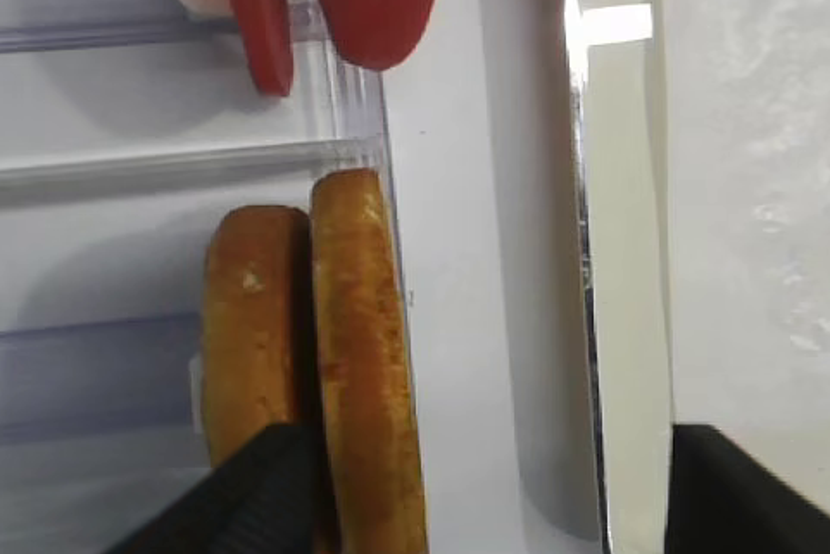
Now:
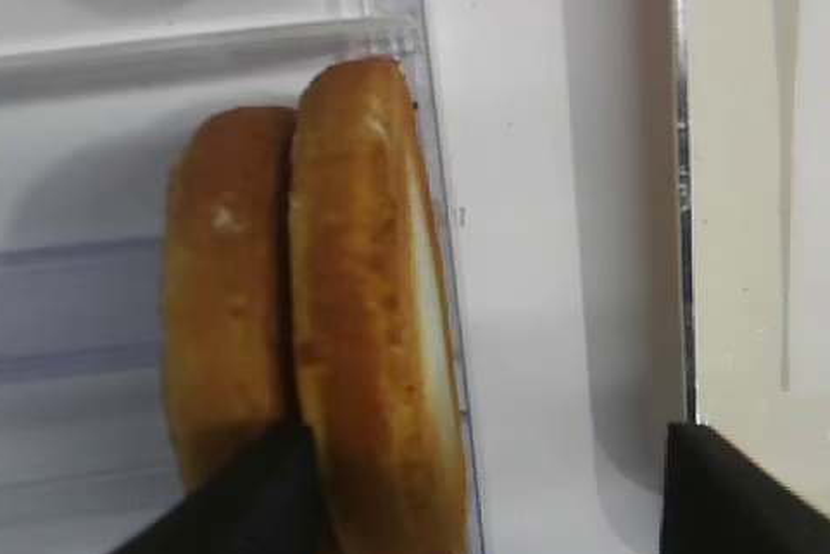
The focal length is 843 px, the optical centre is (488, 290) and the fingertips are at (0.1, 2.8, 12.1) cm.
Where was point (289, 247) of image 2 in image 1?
[313, 298]
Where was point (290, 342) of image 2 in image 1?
[314, 365]
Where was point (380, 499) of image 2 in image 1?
[379, 483]
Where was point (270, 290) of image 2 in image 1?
[285, 331]
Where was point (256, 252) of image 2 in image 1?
[274, 304]
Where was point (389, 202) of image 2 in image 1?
[386, 266]
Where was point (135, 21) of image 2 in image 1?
[148, 141]
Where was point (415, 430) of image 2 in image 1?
[408, 428]
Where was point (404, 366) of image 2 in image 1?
[402, 379]
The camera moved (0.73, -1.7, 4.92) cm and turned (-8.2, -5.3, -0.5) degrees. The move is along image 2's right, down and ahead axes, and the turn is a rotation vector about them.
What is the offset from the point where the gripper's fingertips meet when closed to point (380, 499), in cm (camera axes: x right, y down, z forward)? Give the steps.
In image 1: (379, 483)
Lens distortion: small
With the camera's turn undone = (379, 483) rotated by (8.2, 5.3, 0.5) degrees = (458, 358)
Parallax in y = 358 − 499 = -141 px
Pixels from centre = 358 − 290 = 68 px
Depth = (focal length × move down − pixels from centre × move ahead) ÷ parallax = (843 × (-1.7) − 68 × 4.92) ÷ (-141) = (-1433.1 − 334.56) ÷ (-141) = -1767.66 ÷ (-141) = 12.5 cm
Right of the camera = (x − centre x) × depth ÷ focal length = (380 − 488) × 12.5 ÷ 843 = -1.6 cm
Down from the camera = (y − centre y) × depth ÷ focal length = (499 − 290) × 12.5 ÷ 843 = 3.1 cm
From the fingertips = (right, down, depth) − fingertips = (-1.6, 3.1, 12.5) − (0.1, 2.8, 12.1) = (-1.7, 0.3, 0.4) cm
Between the fingers? yes
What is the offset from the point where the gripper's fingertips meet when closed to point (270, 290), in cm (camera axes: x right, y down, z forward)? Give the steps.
In image 1: (285, 331)
Lens distortion: small
With the camera's turn undone = (285, 331) rotated by (8.2, 5.3, 0.5) degrees = (366, 209)
Parallax in x = 366 − 270 = 96 px
Pixels from centre = 366 − 488 = -122 px
Depth = (focal length × move right − pixels from centre × move ahead) ÷ parallax = (843 × 0.73 − (-122) × 4.92) ÷ 96 = (615.39 − (-600.24)) ÷ 96 = 1215.63 ÷ 96 = 12.7 cm
Right of the camera = (x − centre x) × depth ÷ focal length = (270 − 488) × 12.7 ÷ 843 = -3.3 cm
Down from the camera = (y − centre y) × depth ÷ focal length = (290 − 290) × 12.7 ÷ 843 = 0.0 cm
From the fingertips = (right, down, depth) − fingertips = (-3.3, 0.0, 12.7) − (0.1, 2.8, 12.1) = (-3.4, -2.8, 0.6) cm
Between the fingers? no
